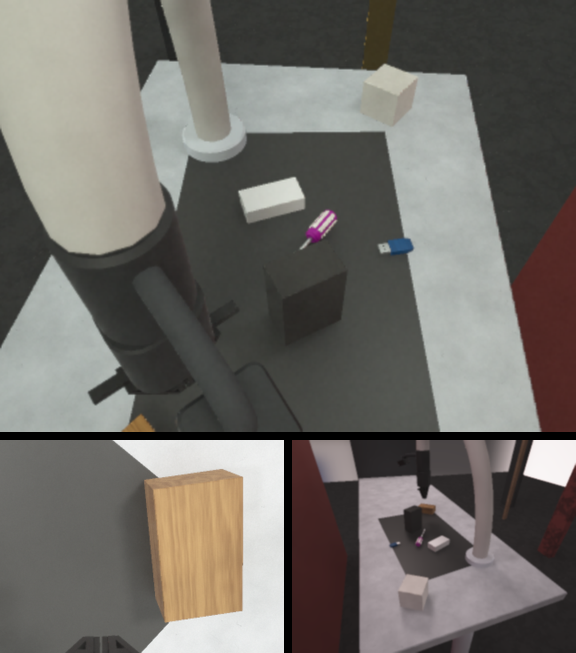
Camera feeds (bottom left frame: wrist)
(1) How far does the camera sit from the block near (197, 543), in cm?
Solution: About 20.9 centimeters.
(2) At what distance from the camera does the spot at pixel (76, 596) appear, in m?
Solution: About 0.245 meters.
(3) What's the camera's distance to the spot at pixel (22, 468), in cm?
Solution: About 21.3 centimeters.
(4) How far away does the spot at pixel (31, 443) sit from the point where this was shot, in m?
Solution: About 0.209 meters.
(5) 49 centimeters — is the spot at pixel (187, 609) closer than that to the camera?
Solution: Yes.
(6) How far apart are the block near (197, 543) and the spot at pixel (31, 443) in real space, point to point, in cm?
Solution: About 11.0 centimeters.
